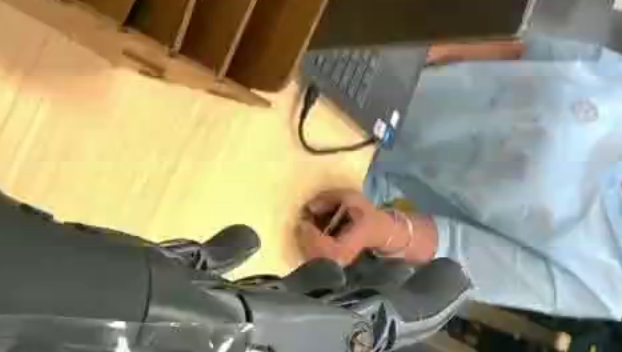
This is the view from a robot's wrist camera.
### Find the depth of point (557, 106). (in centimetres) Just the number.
89.3

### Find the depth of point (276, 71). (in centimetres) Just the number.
29.8

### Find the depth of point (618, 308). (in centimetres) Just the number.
88.8

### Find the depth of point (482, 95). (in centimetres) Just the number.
95.3

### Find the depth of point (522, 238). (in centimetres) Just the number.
89.0

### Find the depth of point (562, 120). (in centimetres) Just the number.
88.4

